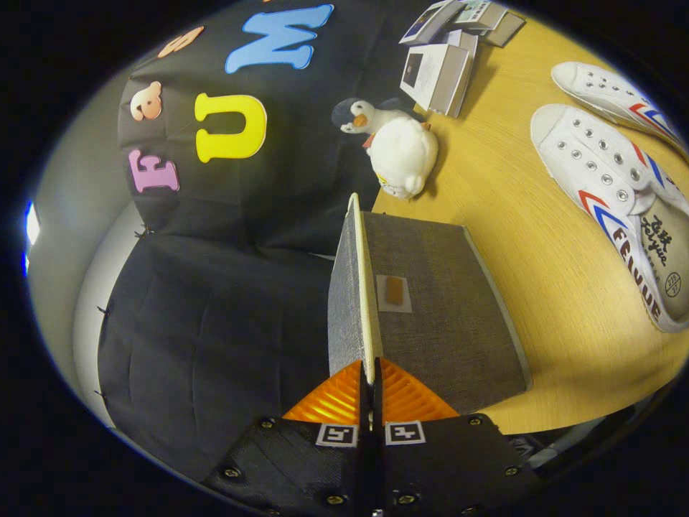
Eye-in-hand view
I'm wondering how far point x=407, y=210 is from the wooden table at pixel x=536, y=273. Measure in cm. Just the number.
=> 40.5
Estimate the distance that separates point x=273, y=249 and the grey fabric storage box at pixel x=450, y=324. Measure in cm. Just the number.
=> 102.9
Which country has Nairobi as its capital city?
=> Nairobi is the capital city of Kenya.
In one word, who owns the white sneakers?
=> I can't tell who owns them from a photo.
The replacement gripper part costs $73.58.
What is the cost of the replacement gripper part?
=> It costs $73.58.
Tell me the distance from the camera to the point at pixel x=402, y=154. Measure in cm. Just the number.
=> 37.7
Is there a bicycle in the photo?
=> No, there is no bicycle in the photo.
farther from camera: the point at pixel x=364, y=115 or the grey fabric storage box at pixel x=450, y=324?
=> point at pixel x=364, y=115
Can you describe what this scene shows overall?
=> A gripper with orange fingers is at a fabric-covered box on a wooden table. White sneakers, plush toys and some small boxes are also on the table. Colourful letters are set against a black backdrop.
